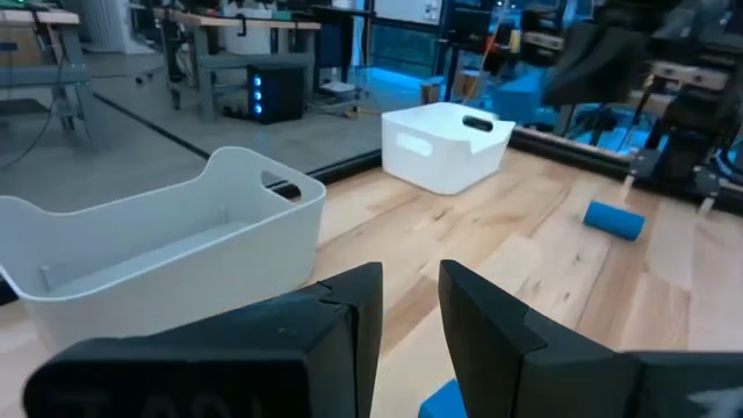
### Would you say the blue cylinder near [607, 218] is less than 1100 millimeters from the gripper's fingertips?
Yes

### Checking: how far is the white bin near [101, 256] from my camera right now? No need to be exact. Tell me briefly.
Its depth is about 298 millimeters.

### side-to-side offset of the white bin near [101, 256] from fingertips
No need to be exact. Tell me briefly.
230 millimeters left to line up with the white bin near [101, 256].

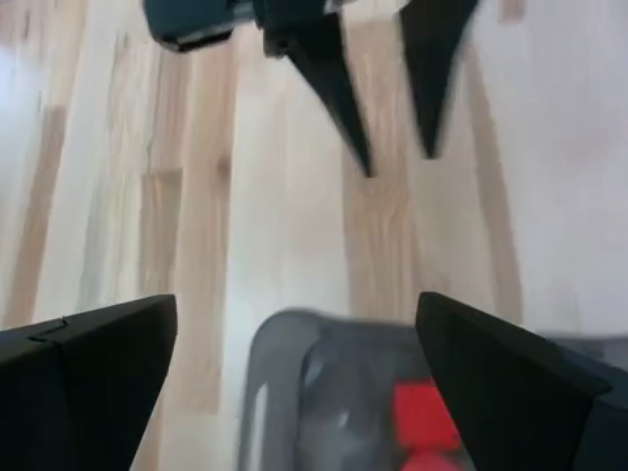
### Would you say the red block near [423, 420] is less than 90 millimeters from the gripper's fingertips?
No

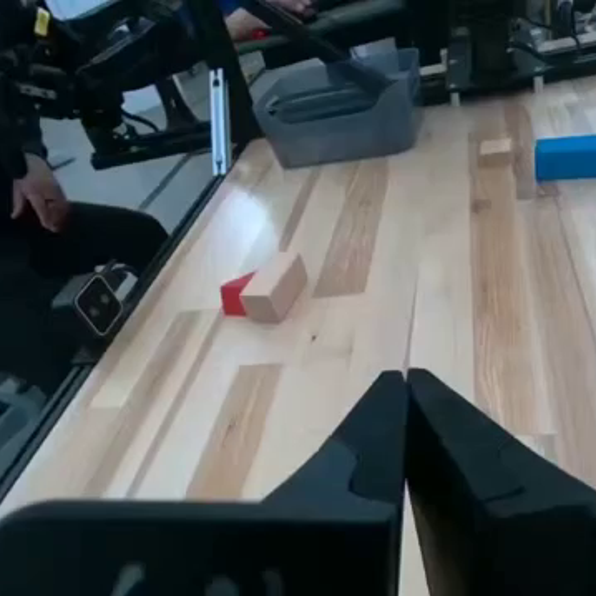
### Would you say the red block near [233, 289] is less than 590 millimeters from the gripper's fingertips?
Yes

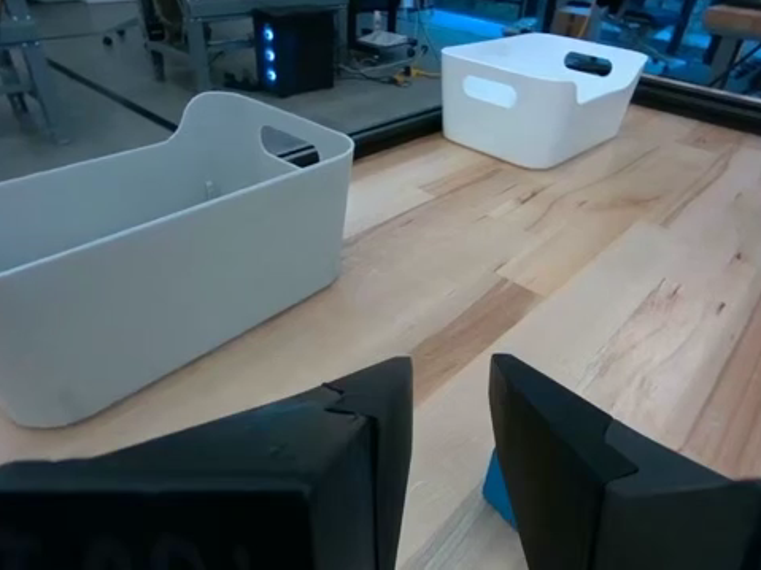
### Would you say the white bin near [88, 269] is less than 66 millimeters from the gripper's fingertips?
No

